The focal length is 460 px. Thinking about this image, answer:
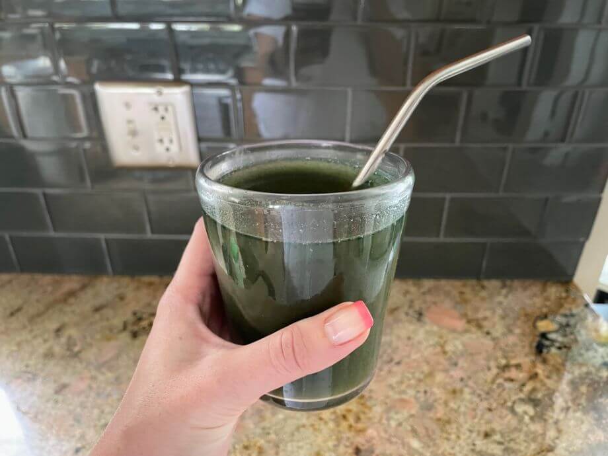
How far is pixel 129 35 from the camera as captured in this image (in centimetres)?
60

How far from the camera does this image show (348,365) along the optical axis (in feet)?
1.39

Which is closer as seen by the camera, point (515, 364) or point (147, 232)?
point (515, 364)

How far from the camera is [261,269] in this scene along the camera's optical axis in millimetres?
373

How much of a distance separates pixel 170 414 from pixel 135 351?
0.87ft

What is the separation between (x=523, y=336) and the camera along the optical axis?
637mm

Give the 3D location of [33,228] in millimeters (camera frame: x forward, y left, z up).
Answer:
(747, 436, -1)

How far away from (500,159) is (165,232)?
0.52 m

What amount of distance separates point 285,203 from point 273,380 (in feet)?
0.47

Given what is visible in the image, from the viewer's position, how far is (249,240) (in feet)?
1.19

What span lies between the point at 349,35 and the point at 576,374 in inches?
20.1

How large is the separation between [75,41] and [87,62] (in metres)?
0.03

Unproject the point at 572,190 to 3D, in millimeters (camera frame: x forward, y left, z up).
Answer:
(689, -399, 56)

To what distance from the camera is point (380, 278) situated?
396 millimetres

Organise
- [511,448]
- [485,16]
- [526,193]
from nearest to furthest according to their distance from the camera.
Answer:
[511,448], [485,16], [526,193]

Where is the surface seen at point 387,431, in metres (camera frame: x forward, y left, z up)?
(0.51, -0.09, -0.22)

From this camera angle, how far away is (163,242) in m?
0.75

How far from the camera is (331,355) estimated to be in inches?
14.1

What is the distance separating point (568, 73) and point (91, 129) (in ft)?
2.16

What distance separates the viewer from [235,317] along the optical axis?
43 centimetres

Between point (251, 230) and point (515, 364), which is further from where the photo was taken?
point (515, 364)

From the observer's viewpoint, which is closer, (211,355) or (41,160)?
(211,355)

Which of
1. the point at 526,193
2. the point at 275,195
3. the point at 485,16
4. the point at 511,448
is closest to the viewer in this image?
the point at 275,195
